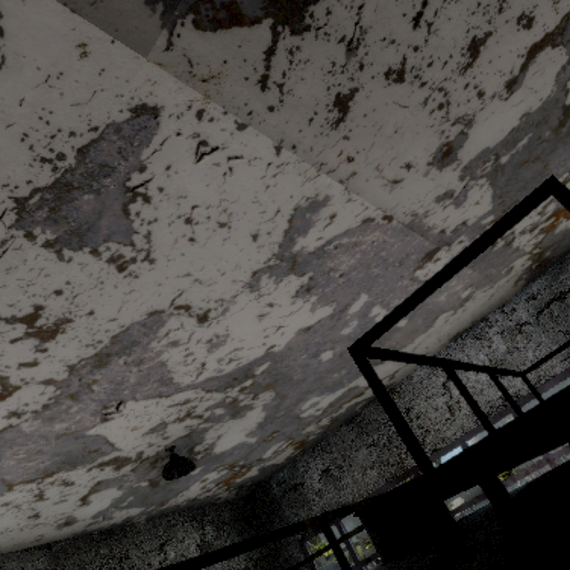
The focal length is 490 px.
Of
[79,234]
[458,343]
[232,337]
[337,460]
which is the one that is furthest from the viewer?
[337,460]

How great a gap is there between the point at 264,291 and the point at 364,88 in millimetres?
2492

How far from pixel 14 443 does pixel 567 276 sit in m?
9.87

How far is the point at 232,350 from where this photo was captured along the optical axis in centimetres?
656

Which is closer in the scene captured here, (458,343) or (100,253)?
(100,253)

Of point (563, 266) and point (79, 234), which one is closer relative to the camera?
point (79, 234)

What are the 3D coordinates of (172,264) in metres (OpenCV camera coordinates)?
(-1.08, -0.17, 4.76)

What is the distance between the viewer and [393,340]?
897 centimetres

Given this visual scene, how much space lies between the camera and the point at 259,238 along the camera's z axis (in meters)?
5.05

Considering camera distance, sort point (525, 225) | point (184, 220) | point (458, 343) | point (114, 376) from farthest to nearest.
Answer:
point (458, 343) → point (525, 225) → point (114, 376) → point (184, 220)

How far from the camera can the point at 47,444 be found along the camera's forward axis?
6.28m

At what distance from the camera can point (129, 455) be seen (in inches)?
302

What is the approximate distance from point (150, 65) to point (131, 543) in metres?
10.3

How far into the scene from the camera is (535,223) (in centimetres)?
778

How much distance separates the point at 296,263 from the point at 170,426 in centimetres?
368

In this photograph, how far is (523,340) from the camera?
32.0ft

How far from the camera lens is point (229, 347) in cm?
646

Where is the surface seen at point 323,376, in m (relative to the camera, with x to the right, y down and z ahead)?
(0.73, 1.73, 8.82)

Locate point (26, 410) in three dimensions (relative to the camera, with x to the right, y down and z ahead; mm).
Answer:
(-2943, 1450, 5481)

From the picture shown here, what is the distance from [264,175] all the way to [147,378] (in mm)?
3150

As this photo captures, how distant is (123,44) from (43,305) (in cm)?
237

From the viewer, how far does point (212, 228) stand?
15.2 feet
